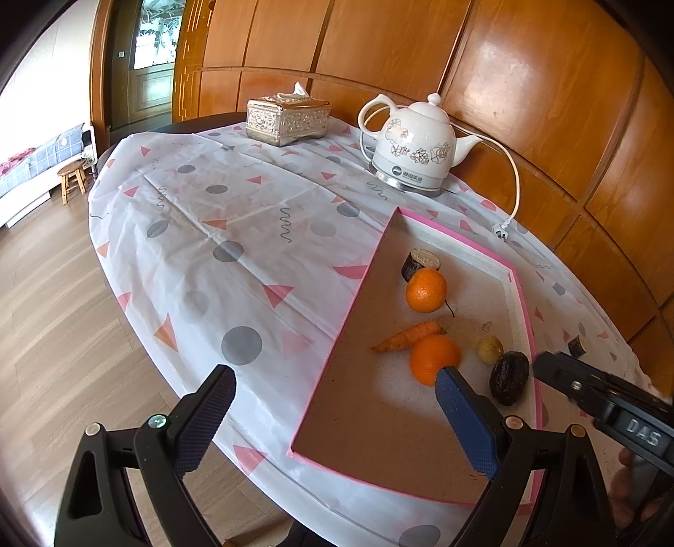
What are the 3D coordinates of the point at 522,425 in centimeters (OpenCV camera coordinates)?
(6.3, 4.4, 6.1)

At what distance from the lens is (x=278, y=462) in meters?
0.148

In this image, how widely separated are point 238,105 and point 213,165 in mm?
689

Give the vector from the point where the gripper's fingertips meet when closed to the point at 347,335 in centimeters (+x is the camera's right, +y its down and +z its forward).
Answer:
(1.0, -0.2, 7.0)

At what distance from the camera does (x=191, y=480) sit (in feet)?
1.586

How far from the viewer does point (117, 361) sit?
556mm

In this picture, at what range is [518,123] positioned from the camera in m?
0.341

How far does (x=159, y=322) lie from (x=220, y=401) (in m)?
0.151

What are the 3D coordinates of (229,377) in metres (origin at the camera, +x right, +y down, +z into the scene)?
(-0.046, 0.037, 0.103)

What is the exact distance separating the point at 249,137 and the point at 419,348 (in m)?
0.564

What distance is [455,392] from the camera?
90mm

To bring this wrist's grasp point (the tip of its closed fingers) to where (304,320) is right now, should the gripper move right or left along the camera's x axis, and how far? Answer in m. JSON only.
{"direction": "left", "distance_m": 0.024}

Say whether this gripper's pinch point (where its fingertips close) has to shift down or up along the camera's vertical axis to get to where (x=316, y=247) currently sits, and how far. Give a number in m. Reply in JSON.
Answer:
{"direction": "up", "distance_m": 0.083}

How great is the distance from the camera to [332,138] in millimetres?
554

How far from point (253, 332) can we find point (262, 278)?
0.056 meters

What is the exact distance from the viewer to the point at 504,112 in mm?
347

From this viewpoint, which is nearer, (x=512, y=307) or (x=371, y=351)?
(x=371, y=351)

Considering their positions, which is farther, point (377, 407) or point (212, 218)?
point (212, 218)

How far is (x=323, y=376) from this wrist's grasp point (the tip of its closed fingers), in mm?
33

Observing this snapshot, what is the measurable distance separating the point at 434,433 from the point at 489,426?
4.48 inches

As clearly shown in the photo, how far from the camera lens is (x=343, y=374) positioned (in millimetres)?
178

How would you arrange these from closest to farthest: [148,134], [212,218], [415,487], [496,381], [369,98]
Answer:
1. [415,487]
2. [496,381]
3. [212,218]
4. [148,134]
5. [369,98]

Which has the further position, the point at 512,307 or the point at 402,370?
the point at 512,307

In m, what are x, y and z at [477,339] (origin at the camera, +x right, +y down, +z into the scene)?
(0.143, 0.046, 0.229)

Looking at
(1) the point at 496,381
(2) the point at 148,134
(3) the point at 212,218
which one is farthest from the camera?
(2) the point at 148,134

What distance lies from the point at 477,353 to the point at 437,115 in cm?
40.1

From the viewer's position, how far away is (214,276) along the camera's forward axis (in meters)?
0.212
